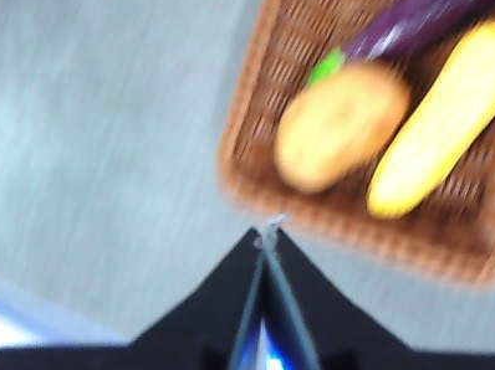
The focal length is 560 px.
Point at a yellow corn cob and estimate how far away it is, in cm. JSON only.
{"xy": [484, 70], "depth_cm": 32.6}
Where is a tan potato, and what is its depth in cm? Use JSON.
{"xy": [341, 121], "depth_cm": 33.5}
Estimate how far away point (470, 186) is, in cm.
36.3
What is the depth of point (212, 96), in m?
0.45
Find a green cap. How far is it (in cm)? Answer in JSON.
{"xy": [332, 61], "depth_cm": 38.1}
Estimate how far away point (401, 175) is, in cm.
33.8
